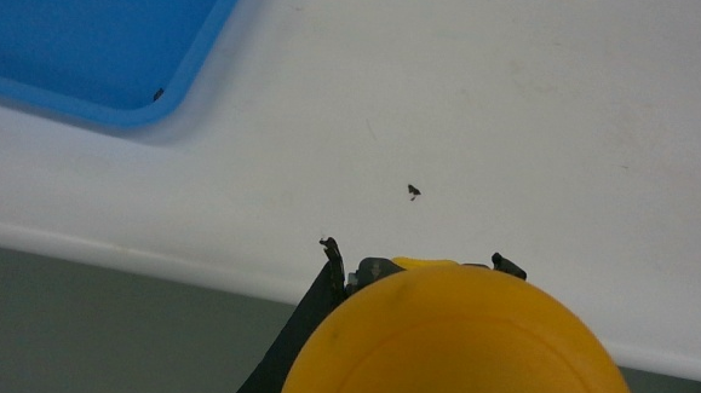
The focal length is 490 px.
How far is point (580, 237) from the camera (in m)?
0.35
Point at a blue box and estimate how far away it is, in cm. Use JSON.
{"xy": [130, 24], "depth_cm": 36.4}
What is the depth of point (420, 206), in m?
0.34
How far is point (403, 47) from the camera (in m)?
0.41
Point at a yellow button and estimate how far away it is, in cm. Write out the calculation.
Position in the image: (457, 365)
Edges: (299, 354), (608, 354)
Apparent span = 608 - 299 = 309 px
Actual span ≈ 4.3 cm
Depth = focal length * actual span / apparent span = 490 * 4.3 / 309 = 6.8 cm
